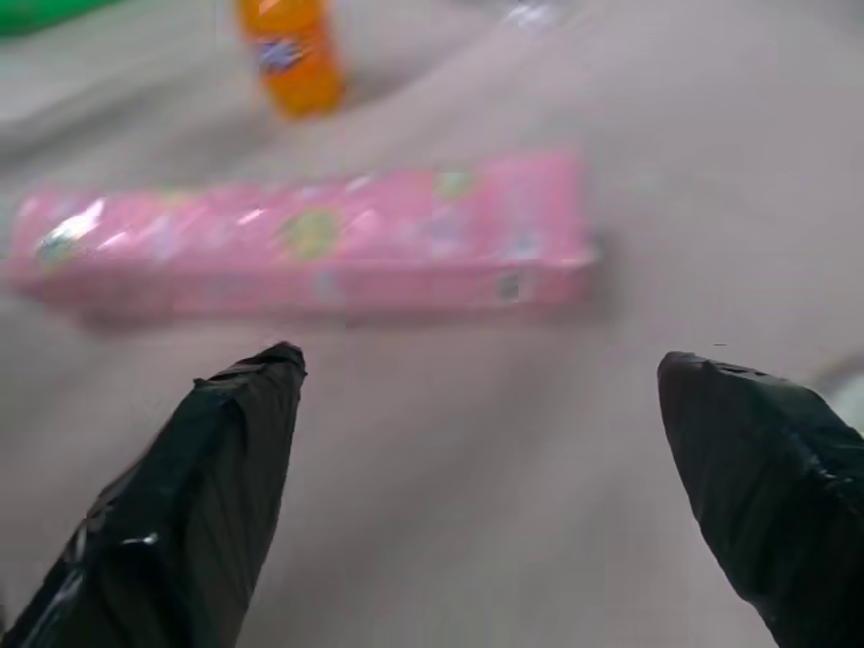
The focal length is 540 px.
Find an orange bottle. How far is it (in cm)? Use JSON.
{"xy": [286, 30], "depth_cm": 33.5}
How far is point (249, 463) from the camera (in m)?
0.073
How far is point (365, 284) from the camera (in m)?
0.248
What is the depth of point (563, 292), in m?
0.246
